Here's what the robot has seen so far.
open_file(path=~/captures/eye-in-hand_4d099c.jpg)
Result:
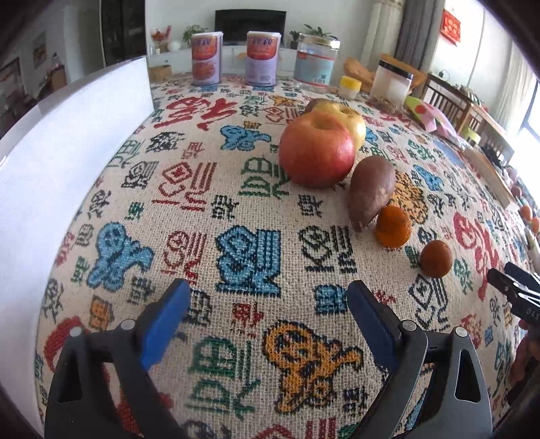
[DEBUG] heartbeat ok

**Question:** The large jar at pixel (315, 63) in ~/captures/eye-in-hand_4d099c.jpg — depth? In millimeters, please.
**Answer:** 311 mm

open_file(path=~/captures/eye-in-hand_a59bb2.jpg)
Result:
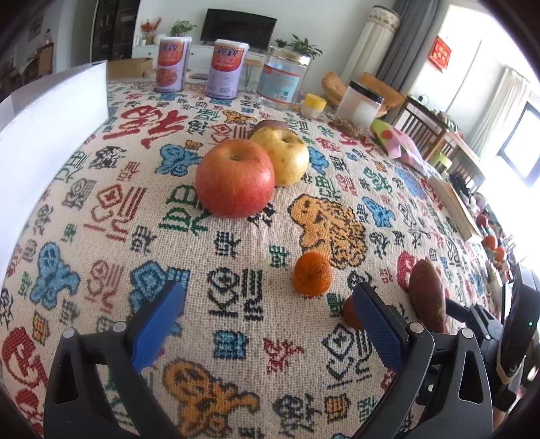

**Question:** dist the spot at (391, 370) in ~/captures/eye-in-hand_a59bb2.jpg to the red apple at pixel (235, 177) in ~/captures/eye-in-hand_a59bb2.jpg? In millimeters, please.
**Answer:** 208 mm

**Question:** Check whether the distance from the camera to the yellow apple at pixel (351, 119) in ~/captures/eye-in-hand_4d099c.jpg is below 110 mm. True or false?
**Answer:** False

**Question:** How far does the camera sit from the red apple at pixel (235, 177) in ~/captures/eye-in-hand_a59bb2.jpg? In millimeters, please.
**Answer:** 141 mm

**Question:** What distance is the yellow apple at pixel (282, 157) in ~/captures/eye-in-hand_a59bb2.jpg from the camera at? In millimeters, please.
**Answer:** 188 mm

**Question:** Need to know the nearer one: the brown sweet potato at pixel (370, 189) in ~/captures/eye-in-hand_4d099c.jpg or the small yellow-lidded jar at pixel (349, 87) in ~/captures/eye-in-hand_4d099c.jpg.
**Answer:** The brown sweet potato

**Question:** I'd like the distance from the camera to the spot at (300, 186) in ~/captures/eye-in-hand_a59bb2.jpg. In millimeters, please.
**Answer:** 236 mm

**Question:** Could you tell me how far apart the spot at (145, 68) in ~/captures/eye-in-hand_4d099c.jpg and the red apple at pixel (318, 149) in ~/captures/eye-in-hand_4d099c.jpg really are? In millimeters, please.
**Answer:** 278 mm

